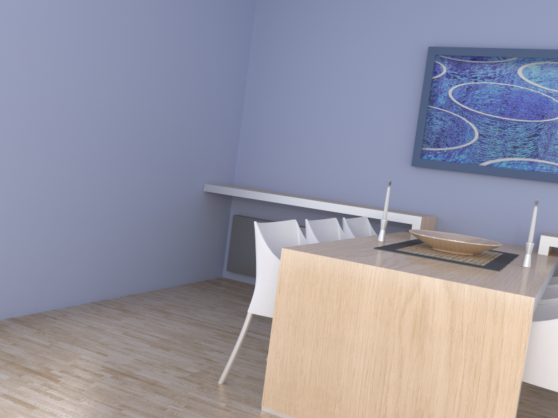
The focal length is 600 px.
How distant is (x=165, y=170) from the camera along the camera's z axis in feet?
14.8

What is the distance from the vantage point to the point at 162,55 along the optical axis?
14.0 ft

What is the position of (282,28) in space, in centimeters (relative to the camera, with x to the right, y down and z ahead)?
(3, -155, 516)

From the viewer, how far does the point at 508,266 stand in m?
2.92

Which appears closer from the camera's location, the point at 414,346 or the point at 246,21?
the point at 414,346

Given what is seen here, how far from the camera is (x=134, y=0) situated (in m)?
3.96

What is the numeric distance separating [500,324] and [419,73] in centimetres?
289

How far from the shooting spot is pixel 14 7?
318cm

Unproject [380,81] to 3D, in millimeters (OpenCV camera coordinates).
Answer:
(807, -1010, 4766)

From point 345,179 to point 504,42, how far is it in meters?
1.55

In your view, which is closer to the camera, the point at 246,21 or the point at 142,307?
the point at 142,307

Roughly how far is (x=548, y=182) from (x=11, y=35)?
139 inches

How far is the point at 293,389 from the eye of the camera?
253 cm

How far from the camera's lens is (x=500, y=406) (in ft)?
7.05

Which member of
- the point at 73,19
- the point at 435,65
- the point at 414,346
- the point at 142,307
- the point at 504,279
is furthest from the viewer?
the point at 435,65

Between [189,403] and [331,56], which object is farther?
[331,56]

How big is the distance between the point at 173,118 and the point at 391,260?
2461mm

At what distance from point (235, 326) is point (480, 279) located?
1.92m

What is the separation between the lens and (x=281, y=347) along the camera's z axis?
8.37 ft

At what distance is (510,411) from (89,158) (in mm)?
2825

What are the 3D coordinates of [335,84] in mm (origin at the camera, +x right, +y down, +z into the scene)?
(464, -1025, 4940)

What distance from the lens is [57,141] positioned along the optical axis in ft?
11.7

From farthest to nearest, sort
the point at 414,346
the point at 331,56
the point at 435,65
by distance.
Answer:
the point at 331,56
the point at 435,65
the point at 414,346
